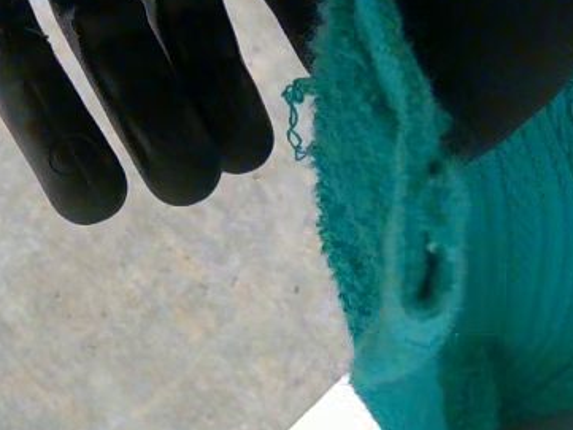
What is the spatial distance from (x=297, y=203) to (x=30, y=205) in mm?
273

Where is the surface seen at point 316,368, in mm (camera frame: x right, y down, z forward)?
(31, 161, 656)

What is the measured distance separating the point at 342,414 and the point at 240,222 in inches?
8.40

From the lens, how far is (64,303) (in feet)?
2.04

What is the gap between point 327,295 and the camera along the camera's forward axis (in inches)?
25.85

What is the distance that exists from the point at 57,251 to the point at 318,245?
0.27m

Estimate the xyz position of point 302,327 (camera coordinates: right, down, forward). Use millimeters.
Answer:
(16, 118, 654)

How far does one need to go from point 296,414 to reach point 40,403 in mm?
262

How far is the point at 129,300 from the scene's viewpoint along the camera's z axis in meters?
0.63

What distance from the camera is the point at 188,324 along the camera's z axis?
0.64 metres

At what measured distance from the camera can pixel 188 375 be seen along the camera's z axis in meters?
0.64

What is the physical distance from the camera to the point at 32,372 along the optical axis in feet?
2.03

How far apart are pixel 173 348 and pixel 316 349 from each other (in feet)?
0.49

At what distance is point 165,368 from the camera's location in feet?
2.08

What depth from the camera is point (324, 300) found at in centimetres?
65.7

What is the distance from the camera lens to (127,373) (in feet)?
2.07

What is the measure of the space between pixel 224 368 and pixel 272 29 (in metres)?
0.36

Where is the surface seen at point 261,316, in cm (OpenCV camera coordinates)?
(-2.7, 10.6, 64.9)
